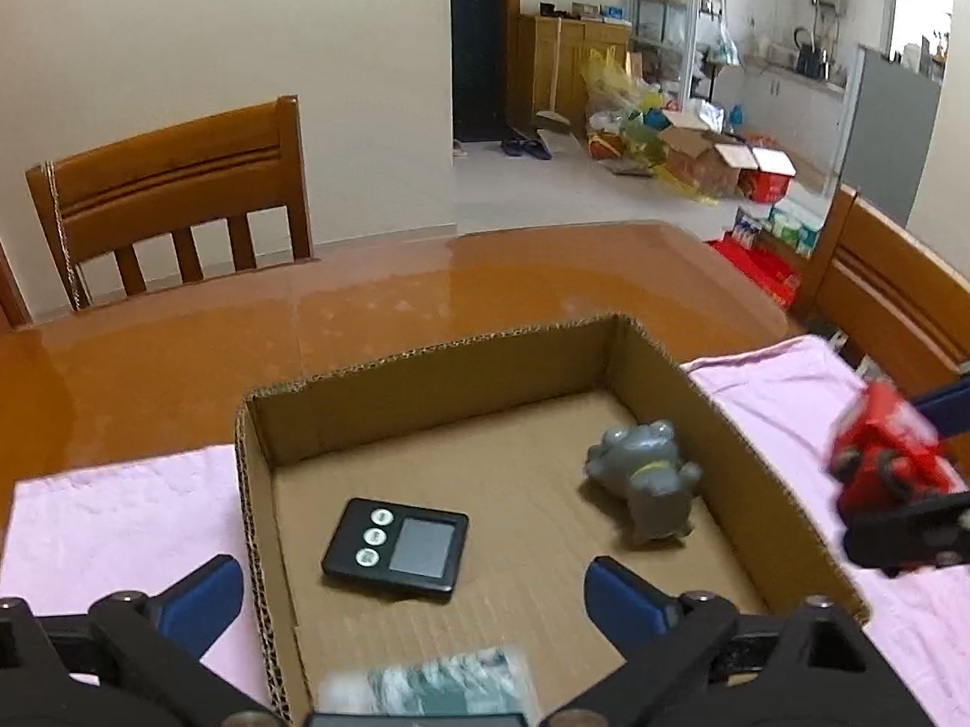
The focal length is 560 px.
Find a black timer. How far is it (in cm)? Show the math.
Pixel: (397, 547)
Edges: (334, 534), (460, 557)
Size in pixels = √((460 - 334)² + (557 - 534)²) = 128 px
True size ≈ 6.6 cm
Distance from the camera = focal length × true size / size in pixels = 560 × 6.6 / 128 = 28.9 cm
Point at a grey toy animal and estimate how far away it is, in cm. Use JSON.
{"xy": [635, 462], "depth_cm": 27.7}
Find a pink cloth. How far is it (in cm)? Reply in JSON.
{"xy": [90, 533], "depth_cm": 31.2}
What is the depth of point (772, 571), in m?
0.24
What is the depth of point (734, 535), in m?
0.27
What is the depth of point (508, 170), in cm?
280.6
